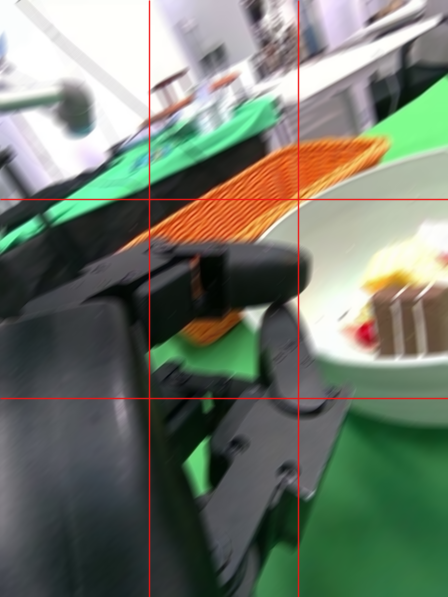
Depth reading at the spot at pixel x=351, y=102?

roughly 117.7 cm

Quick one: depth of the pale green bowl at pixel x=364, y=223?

roughly 30.6 cm

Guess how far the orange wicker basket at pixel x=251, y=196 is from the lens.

roughly 48.3 cm

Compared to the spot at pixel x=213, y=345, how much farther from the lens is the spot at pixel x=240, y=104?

roughly 71.1 cm

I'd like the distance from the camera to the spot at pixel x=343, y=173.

roughly 31.7 cm

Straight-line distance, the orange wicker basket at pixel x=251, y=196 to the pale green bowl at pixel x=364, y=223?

roughly 20.6 cm

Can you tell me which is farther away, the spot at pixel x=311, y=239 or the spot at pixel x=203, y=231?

the spot at pixel x=203, y=231

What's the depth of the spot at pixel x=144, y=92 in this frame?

roughly 187.6 cm

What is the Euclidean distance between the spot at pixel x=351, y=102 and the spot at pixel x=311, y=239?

roughly 109.5 cm

